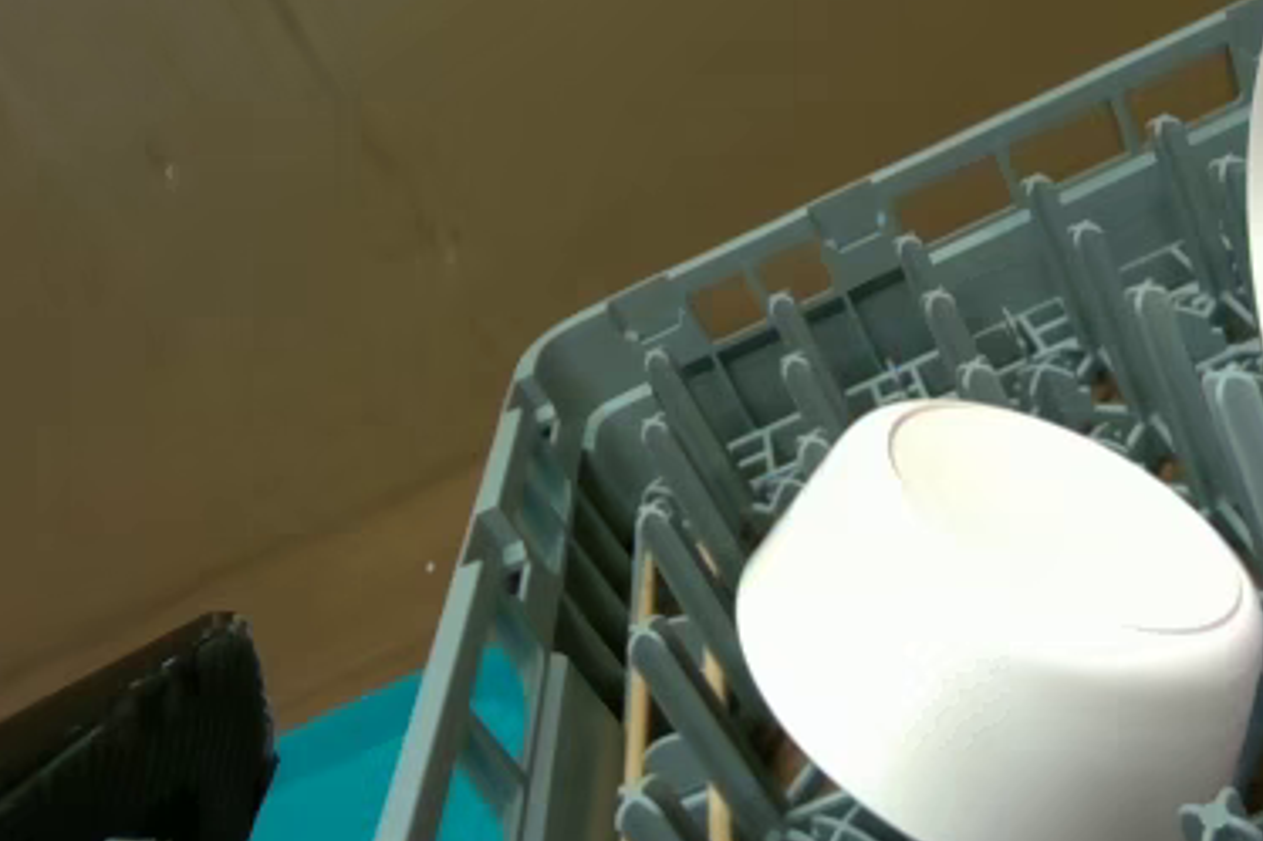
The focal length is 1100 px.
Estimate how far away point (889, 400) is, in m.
0.456
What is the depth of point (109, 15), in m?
0.542
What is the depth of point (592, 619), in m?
0.384
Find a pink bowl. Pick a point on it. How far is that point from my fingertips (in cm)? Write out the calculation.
Where the fingertips would meet: at (781, 675), depth ≈ 9.5 cm
Pink bowl: at (997, 633), depth ≈ 20.2 cm
Ahead = object depth - fingertip depth = 20.2 - 9.5 = 10.7 cm
Right of the fingertips ≈ 4.0 cm
Down from the fingertips ≈ 3.2 cm
Total distance = sqrt(ahead^2 + right^2 + down^2) = sqrt(10.7^2 + 4.0^2 + 3.2^2) = 11.9 cm
